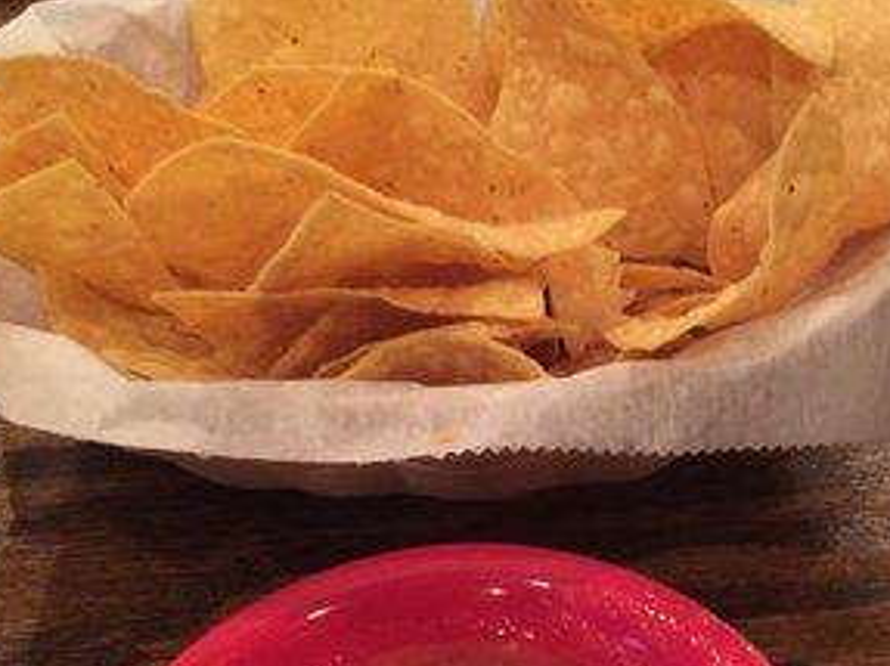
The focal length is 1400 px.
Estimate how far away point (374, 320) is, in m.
0.282
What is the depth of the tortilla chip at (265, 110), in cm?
31.1
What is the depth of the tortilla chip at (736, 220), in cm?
30.3
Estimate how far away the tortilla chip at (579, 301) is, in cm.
28.7
